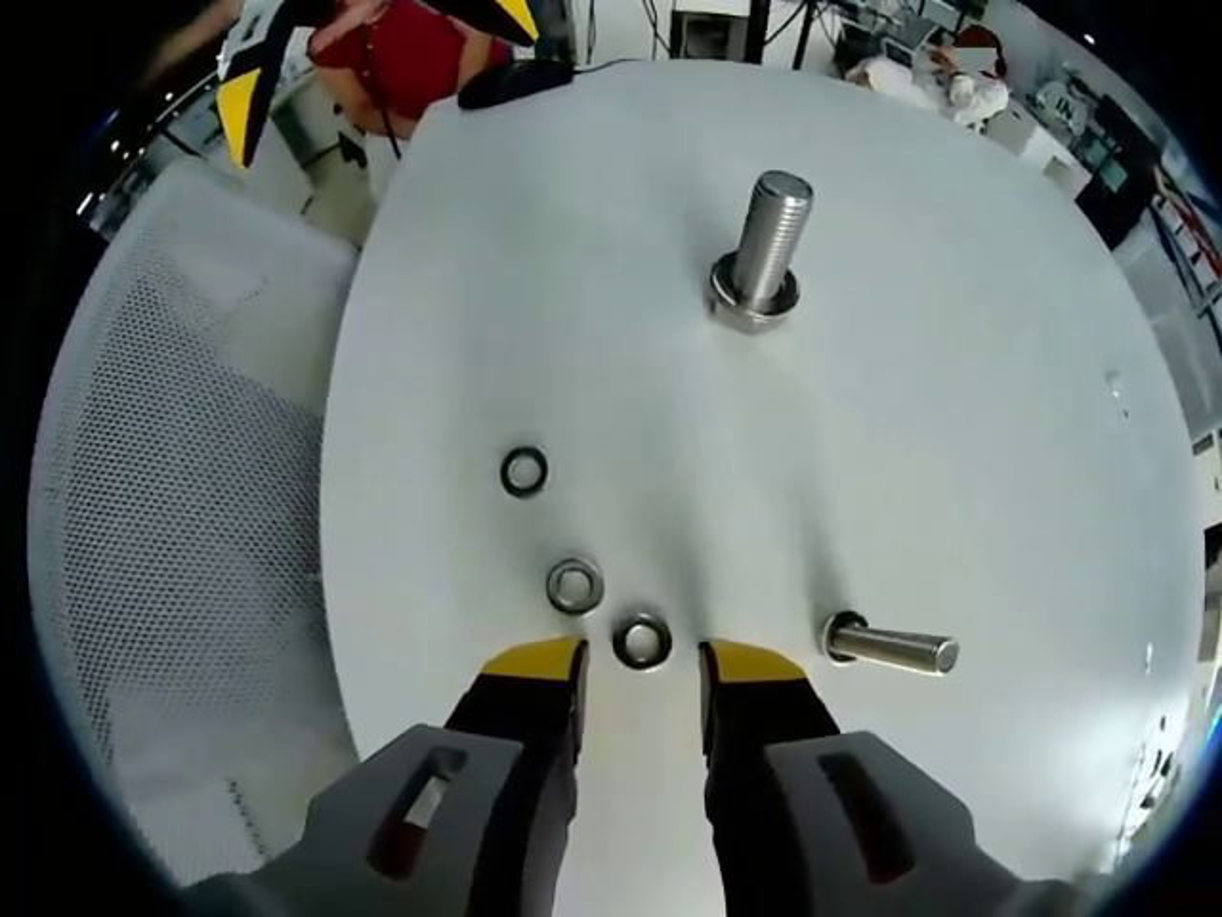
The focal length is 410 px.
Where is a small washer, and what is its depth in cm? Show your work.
Pixel: (642, 644)
Edge pixels: (613, 640), (671, 640)
Span in the image = 671 - 613 = 58 px
Actual span ≈ 1.9 cm
Distance = focal length · actual span / span in the image = 410 · 1.9 / 58 = 13.4 cm
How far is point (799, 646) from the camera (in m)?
0.120
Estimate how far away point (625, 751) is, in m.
0.112
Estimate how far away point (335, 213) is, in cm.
107.9
